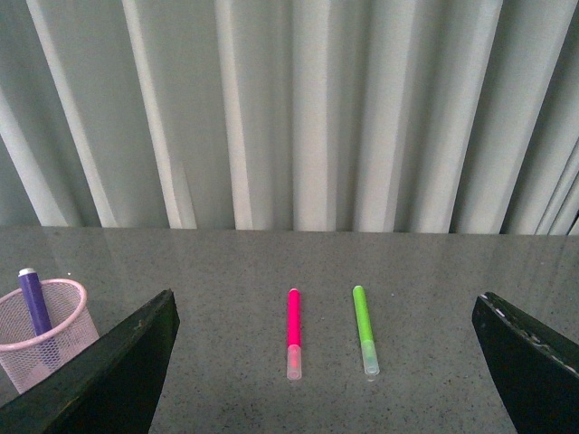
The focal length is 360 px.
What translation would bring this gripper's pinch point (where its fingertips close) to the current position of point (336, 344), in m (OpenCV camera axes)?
(0.046, 0.121, 0.321)

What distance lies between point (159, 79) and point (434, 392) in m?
0.531

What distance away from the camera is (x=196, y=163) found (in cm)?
61.8

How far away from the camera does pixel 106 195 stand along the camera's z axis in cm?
63.0

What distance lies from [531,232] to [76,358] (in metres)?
0.735

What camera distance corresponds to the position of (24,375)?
0.319 metres

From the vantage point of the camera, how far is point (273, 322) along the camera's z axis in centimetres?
45.4

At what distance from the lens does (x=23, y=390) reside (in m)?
0.332

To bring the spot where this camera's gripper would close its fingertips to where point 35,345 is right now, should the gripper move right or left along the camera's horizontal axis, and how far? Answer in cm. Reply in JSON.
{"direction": "left", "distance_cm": 22.5}

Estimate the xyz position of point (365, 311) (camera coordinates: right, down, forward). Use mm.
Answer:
(94, 113, 450)

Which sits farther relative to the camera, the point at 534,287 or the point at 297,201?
the point at 297,201

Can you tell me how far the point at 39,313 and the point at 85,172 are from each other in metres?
0.329

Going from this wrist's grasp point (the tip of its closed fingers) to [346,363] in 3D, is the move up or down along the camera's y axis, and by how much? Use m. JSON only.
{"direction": "down", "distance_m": 0.135}

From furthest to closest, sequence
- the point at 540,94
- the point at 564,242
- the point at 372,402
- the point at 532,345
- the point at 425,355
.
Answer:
1. the point at 564,242
2. the point at 540,94
3. the point at 425,355
4. the point at 372,402
5. the point at 532,345

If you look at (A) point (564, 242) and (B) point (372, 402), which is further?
(A) point (564, 242)

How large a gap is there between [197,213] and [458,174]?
45.3cm

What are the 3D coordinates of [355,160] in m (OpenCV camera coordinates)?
(0.111, -0.104, 0.615)

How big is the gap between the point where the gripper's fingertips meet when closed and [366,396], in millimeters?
313

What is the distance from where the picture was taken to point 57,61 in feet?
1.643

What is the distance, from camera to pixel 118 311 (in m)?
0.479

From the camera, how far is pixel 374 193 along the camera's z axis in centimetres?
61.4

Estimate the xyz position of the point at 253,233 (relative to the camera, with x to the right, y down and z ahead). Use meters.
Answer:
(-0.065, 0.022, 0.644)

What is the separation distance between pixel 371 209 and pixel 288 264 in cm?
18.4

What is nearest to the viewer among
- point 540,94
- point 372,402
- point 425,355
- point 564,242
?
point 372,402

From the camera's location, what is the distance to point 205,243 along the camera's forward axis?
617mm

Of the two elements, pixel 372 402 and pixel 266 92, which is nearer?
pixel 372 402

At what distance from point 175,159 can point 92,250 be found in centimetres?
20.9
